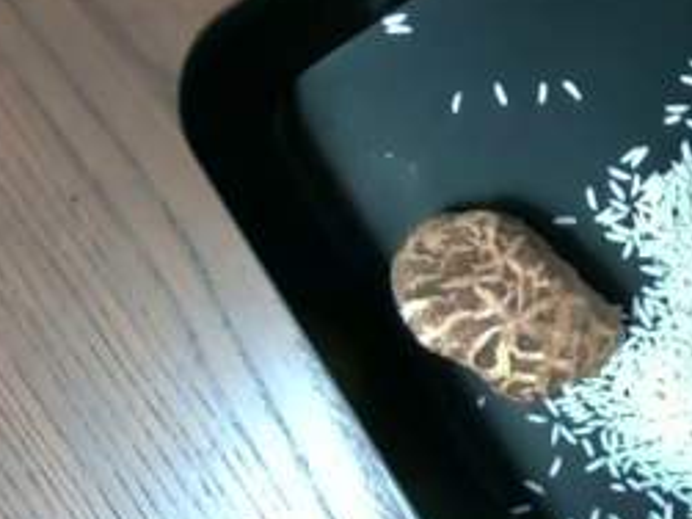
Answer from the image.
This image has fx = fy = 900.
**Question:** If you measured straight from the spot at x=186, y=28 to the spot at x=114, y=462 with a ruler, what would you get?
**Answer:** Roughly 13.6 cm

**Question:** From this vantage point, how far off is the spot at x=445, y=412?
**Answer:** Roughly 26.2 cm

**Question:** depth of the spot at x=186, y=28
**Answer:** Roughly 28.4 cm

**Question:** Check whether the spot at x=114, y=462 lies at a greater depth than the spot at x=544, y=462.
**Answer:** Yes

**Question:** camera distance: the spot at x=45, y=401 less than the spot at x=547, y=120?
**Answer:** No

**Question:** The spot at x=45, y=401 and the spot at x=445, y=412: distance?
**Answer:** Roughly 12.9 cm

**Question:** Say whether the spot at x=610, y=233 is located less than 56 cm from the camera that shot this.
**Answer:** Yes

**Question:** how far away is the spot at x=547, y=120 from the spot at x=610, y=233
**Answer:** Roughly 3.7 cm

